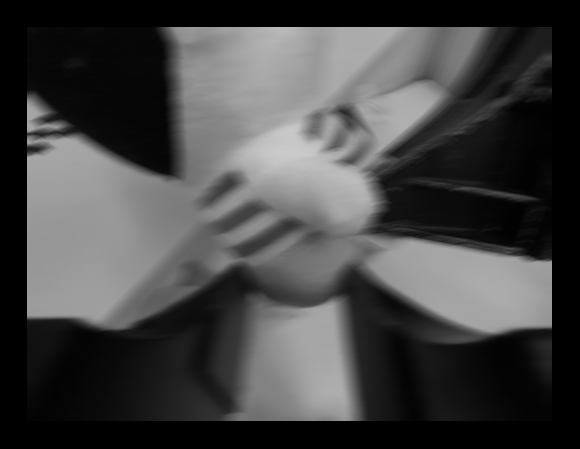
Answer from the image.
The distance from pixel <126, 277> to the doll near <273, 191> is 5.8 in.
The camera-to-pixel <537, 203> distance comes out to 4.9 in.
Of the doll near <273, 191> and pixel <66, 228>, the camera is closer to the doll near <273, 191>.
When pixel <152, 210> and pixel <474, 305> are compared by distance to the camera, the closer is pixel <152, 210>.
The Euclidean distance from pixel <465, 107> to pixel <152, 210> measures 7.9 in.
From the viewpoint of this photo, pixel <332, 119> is 4.5 in away.
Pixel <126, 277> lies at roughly 7.9 in from the camera.
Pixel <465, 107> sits 5.1 in from the camera.
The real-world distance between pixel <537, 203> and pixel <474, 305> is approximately 23.5 in.
